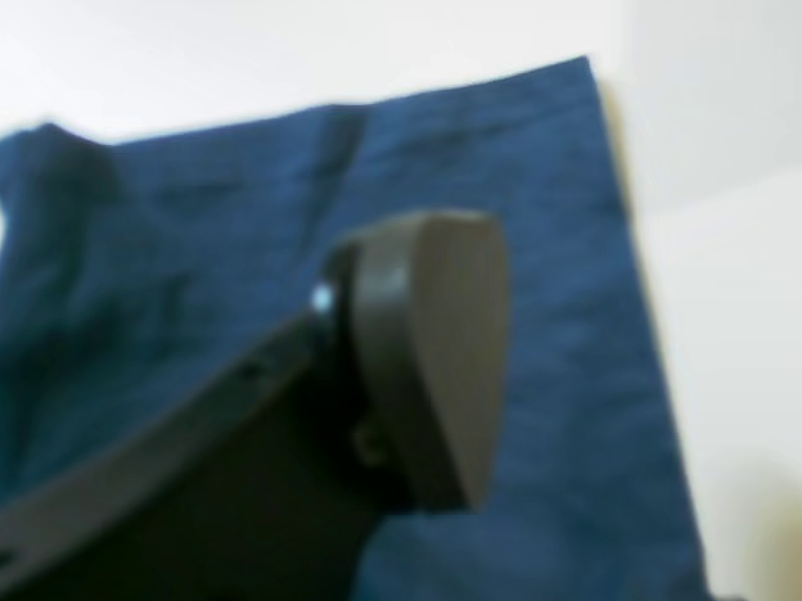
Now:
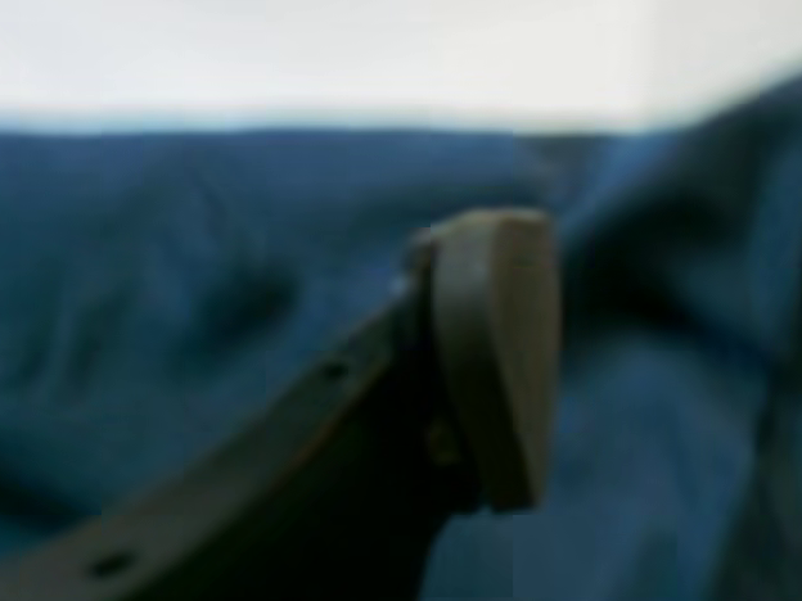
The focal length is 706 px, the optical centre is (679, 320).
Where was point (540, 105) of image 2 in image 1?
hidden
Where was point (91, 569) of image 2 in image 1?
on the gripper
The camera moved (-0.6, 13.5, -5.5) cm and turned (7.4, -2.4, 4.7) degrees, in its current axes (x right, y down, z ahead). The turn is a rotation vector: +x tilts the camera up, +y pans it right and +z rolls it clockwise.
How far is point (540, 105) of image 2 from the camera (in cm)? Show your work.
Match in image 1: hidden, so can't triangulate
Estimated depth ~ 22.9 cm
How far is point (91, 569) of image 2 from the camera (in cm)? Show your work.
Match in image 1: it moves with the camera, so can't triangulate
Estimated depth ~ 5.2 cm
